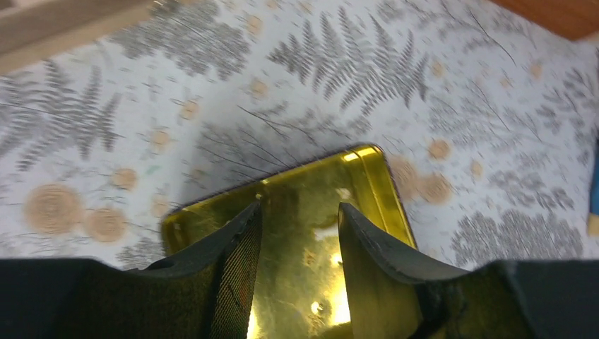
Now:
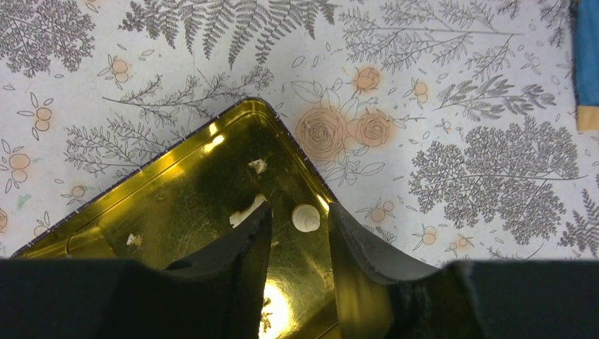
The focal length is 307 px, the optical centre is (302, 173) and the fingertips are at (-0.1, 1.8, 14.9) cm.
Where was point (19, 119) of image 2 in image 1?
[171, 104]
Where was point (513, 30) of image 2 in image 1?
[552, 142]
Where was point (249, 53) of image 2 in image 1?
[358, 104]
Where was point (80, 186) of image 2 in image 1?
[199, 170]
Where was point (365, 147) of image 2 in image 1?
[425, 201]
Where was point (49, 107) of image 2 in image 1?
[196, 102]
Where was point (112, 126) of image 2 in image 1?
[238, 130]
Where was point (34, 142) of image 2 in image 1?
[176, 125]
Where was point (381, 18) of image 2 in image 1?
[459, 106]
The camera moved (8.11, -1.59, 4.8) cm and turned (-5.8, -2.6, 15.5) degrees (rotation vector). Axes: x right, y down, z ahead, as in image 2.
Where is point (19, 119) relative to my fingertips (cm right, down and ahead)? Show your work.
Same point in image 1: (171, 104)
Lens distortion: small
With the camera's turn undone = (171, 104) rotated by (5.8, 2.6, -15.5) degrees = (167, 109)
Disparity in x = 167 - 19 = 148 px
Pixels from centre = 167 - 302 = -135 px
Depth = (focal length * move right - pixels from centre * move ahead) / disparity = (307 * 8.11 - (-135) * 4.8) / 148 = (2489.77 - (-648)) / 148 = 3137.77 / 148 = 21.2 cm
Right of the camera ~ -19.9 cm
Down from the camera ~ -3.8 cm
Offset = (right, down, depth) - fingertips = (-19.9, -3.8, 21.2) - (-0.1, 1.8, 14.9) = (-19.8, -5.6, 6.3) cm
Would the fingertips close on that exact spot? no
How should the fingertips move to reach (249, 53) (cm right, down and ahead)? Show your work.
Same point in image 1: (358, 104)
Lens distortion: small
With the camera's turn undone = (358, 104) rotated by (5.8, 2.6, -15.5) degrees = (349, 55)
Disparity in x = 349 - 249 = 100 px
Pixels from centre = 349 - 302 = 47 px
Depth = (focal length * move right - pixels from centre * move ahead) / disparity = (307 * 8.11 - 47 * 4.8) / 100 = (2489.77 - 225.6) / 100 = 2264.17 / 100 = 22.6 cm
Right of the camera = (x - centre x) * depth / focal length = (249 - 302) * 22.6 / 307 = -3.9 cm
Down from the camera = (y - centre y) * depth / focal length = (53 - 173) * 22.6 / 307 = -8.8 cm
Offset = (right, down, depth) - fingertips = (-3.9, -8.8, 22.6) - (-0.1, 1.8, 14.9) = (-3.8, -10.6, 7.7) cm
Would the fingertips close on that exact spot? no
